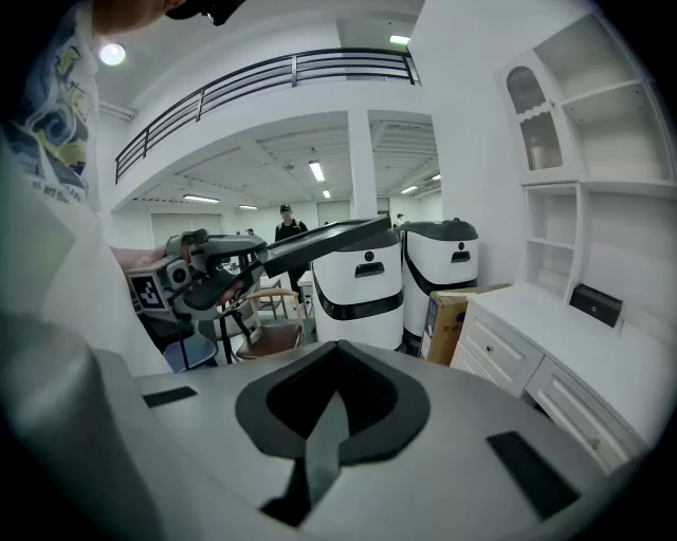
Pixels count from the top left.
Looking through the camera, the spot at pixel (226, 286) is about 0.17m away.
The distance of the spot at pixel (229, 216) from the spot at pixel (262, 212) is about 1.29m.
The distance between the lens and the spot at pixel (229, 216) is 4.93m.
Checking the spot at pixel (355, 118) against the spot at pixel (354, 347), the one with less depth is the spot at pixel (354, 347).
